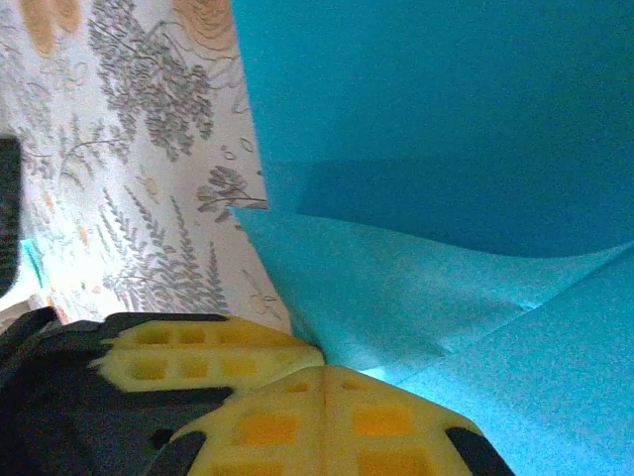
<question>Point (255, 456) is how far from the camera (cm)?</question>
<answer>5.8</answer>
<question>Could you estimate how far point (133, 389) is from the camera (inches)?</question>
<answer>3.7</answer>
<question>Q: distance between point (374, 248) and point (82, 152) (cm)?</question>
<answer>19.0</answer>
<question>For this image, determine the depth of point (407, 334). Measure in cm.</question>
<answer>9.6</answer>
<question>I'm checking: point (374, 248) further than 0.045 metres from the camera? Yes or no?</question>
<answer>yes</answer>
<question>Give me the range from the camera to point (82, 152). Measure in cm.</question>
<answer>20.9</answer>
